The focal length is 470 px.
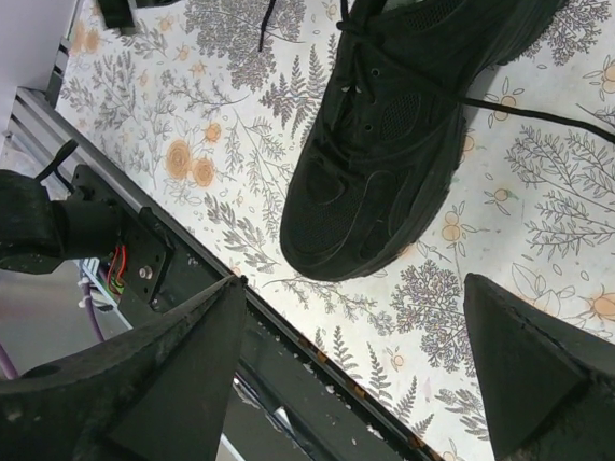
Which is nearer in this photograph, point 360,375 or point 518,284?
point 518,284

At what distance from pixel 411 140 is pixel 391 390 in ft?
0.62

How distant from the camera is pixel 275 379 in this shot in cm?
41.1

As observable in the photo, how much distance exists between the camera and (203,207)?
46.3 centimetres

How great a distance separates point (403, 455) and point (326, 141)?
0.762 ft

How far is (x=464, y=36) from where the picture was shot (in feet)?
0.73

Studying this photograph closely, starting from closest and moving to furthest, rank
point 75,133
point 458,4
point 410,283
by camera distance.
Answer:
point 458,4, point 410,283, point 75,133

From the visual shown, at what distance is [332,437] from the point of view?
0.37 meters

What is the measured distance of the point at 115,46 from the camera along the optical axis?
1.804 feet

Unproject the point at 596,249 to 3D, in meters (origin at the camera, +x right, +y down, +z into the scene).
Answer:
(0.168, 0.011, 0.255)

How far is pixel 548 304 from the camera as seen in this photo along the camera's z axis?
0.890ft

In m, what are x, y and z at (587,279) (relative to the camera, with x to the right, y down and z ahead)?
(0.165, 0.029, 0.258)

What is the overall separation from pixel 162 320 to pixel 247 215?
321 millimetres

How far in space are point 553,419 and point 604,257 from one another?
0.22m

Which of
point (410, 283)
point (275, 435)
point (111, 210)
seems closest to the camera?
point (410, 283)

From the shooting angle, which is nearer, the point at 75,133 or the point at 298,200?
the point at 298,200

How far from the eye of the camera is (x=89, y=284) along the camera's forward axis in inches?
23.22

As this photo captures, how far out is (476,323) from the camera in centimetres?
12.7

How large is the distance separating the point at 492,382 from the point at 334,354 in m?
0.27

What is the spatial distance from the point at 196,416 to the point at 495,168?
0.814 feet

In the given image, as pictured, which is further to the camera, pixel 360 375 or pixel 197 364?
pixel 360 375

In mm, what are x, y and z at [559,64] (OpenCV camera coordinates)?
(152, -101, 264)

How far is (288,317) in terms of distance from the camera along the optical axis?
1.314 ft
